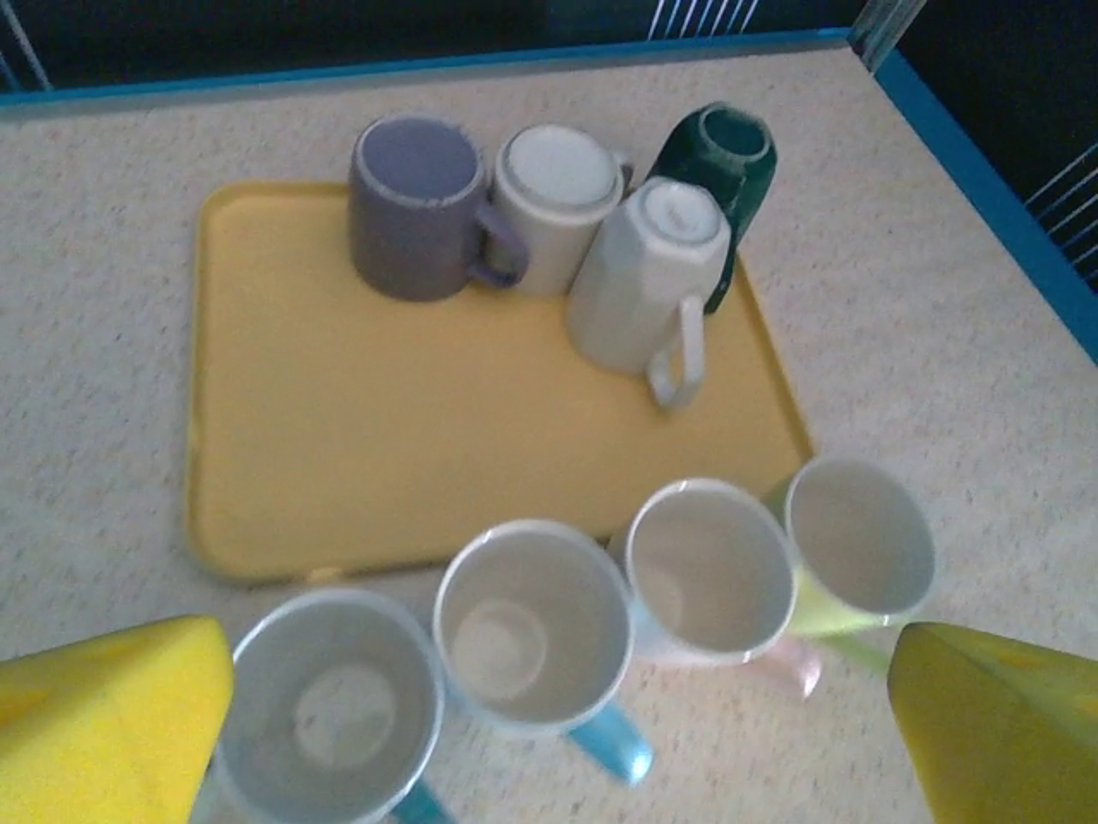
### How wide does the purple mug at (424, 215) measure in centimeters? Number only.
8.5

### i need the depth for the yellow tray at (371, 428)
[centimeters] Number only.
39.6

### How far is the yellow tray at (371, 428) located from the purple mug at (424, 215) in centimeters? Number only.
12.7

